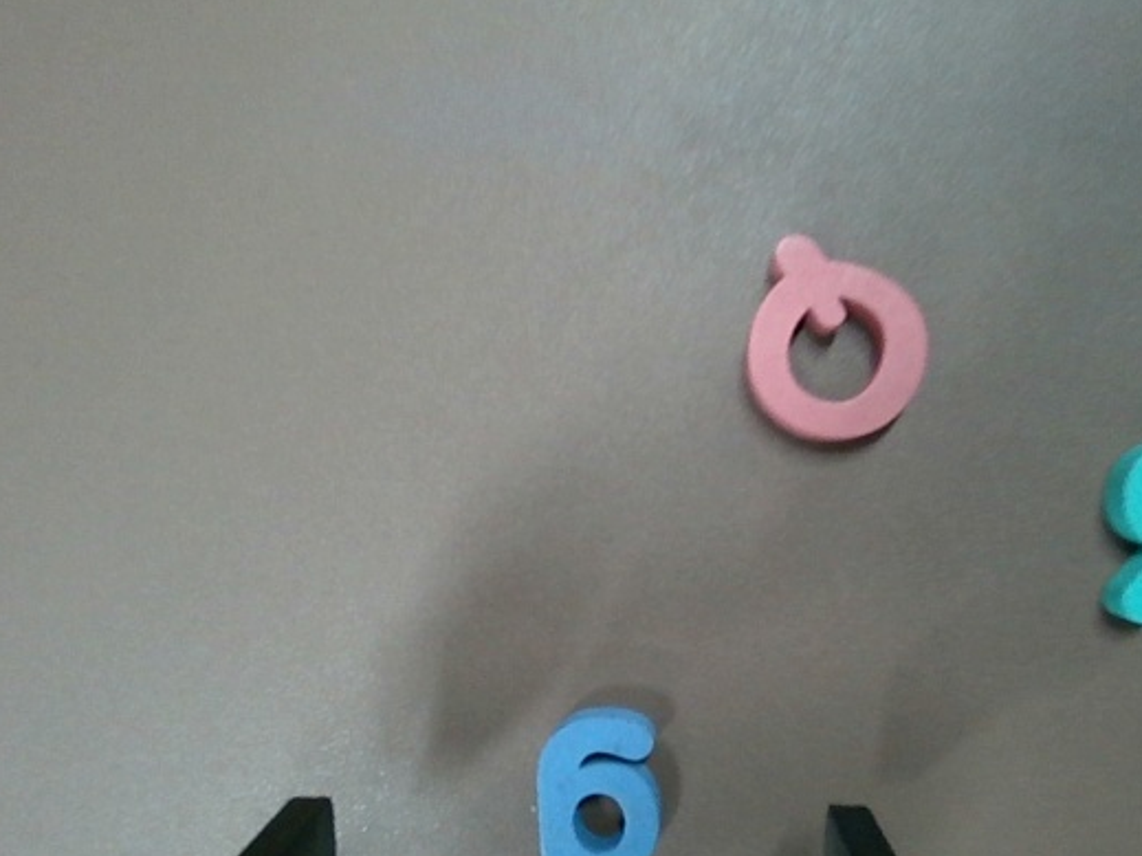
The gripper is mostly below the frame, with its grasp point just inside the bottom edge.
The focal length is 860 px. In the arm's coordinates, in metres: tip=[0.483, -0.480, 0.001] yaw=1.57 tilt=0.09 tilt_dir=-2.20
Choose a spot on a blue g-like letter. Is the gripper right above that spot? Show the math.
Blue g-like letter: pixel (595, 797)
Going straight down, the gripper lands at: (581, 843)
Gap right in the image: about 0.002 m
Gap up in the image: about 0.007 m
Image right, in the arm's axes = (cos(yaw), sin(yaw)) = (cos(1.57), sin(1.57)) = (0.001, 1.000)
Image up, in the arm's axes = (-sin(yaw), cos(yaw)) = (-1.000, 0.001)
Move = gap right * image right + gap up * image up = 0.002 * (0.001, 1.000) + 0.007 * (-1.000, 0.001) = (-0.007, 0.002) m
New position = tip + move = (0.483, -0.480) + (-0.007, 0.002) = (0.476, -0.478) m
Length of the move = sqrt((-0.007)^2 + 0.002^2) = 0.007 m
Lined up (within 0.02 m)? 0.007 < 0.02, so yes
